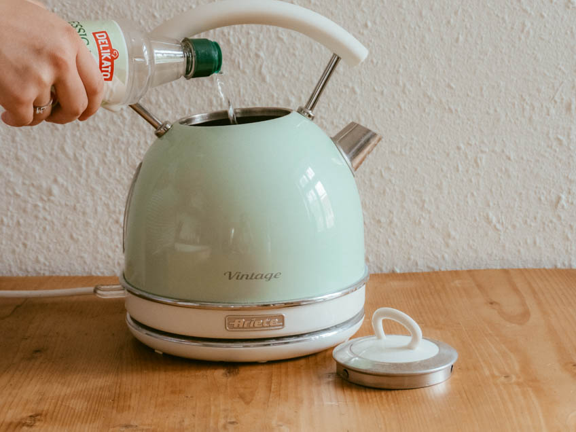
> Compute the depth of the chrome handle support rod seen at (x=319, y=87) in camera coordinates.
Looks like 899 mm.
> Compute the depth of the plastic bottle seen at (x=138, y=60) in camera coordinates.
Looks like 848 mm.
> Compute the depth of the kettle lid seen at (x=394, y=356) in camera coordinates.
Looks like 805 mm.
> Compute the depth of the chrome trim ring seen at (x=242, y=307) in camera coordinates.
Looks like 801 mm.
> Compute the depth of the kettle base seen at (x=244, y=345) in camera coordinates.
Looks like 817 mm.
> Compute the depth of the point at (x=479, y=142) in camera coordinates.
Looks like 1057 mm.
